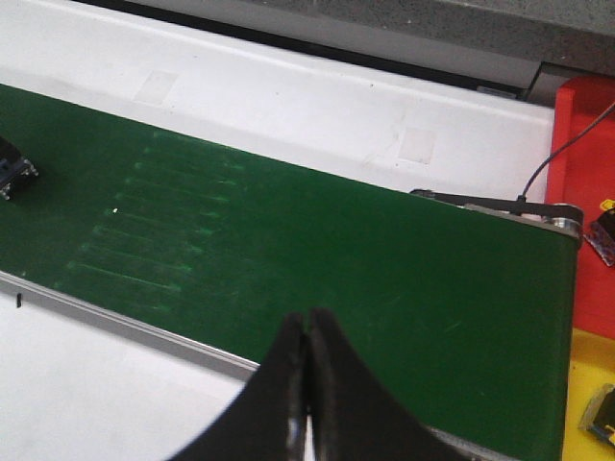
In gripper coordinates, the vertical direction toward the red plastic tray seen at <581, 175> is down.
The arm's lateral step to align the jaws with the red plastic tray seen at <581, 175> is 24 cm right.
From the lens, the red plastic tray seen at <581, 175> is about 42 cm away.
